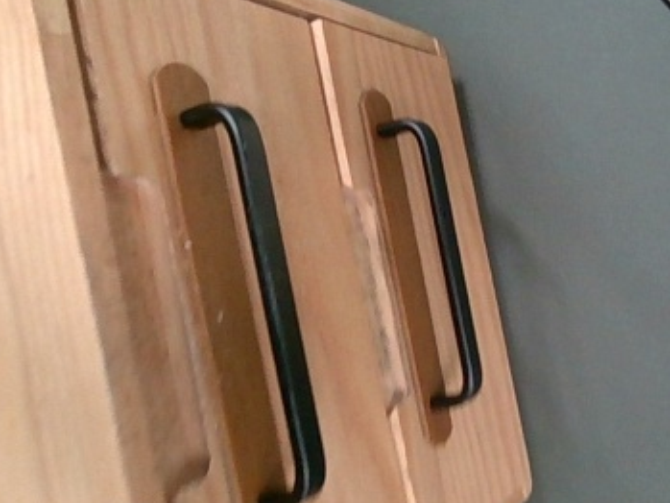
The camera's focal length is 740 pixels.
Q: What distance separates the surface at (162, 411) from the camera?
[A] 868mm
[B] 484mm
[C] 269mm
A: [C]
Q: So how far away from us is the surface at (177, 177) in this picture?
[A] 191mm
[B] 296mm
A: [B]
Q: Distance of the surface at (239, 214) from the lens?
[A] 176mm
[B] 318mm
[C] 54mm
[D] 97mm
A: [B]
